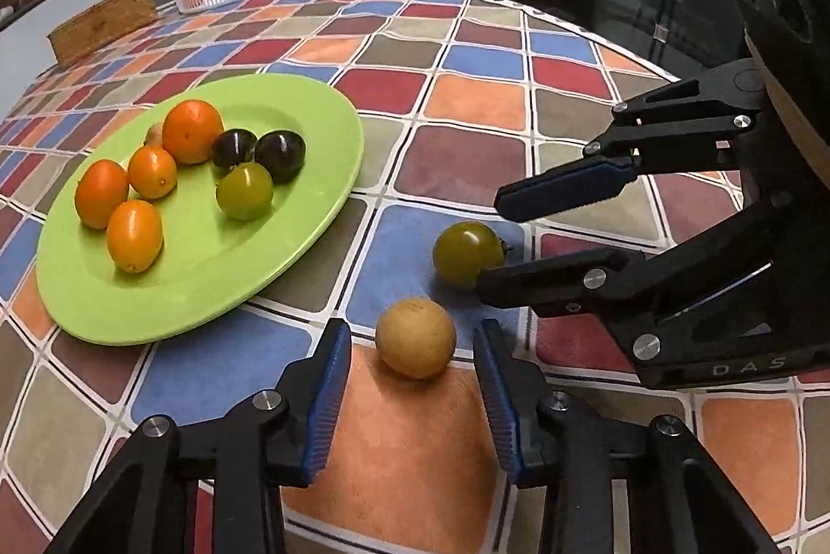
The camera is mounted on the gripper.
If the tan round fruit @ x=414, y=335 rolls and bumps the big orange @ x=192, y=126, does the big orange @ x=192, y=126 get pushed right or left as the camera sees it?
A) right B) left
B
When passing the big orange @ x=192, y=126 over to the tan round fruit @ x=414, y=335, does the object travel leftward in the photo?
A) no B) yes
A
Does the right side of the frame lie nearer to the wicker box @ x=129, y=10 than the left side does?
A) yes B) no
B
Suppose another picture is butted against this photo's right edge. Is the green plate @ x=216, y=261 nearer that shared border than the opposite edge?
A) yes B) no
B
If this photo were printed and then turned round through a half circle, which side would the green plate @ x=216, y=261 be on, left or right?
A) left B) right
B
